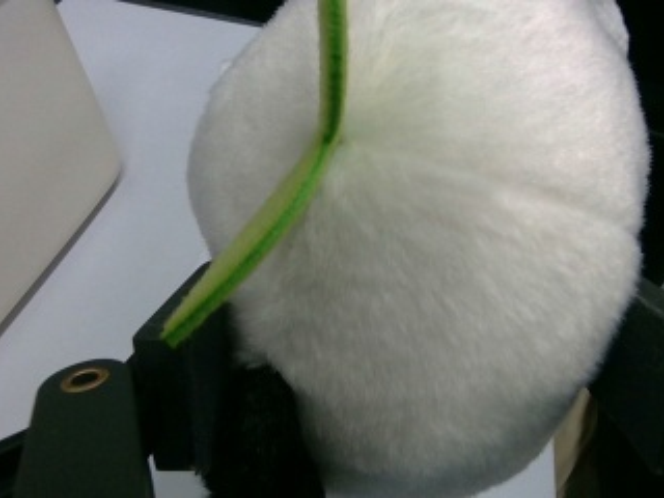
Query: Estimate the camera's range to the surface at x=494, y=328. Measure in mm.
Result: 64
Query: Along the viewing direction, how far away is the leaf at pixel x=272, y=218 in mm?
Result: 69
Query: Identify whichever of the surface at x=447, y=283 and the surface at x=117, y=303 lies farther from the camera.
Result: surface at x=117, y=303
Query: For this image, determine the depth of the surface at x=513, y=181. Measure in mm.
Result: 62
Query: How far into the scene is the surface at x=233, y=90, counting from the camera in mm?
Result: 75
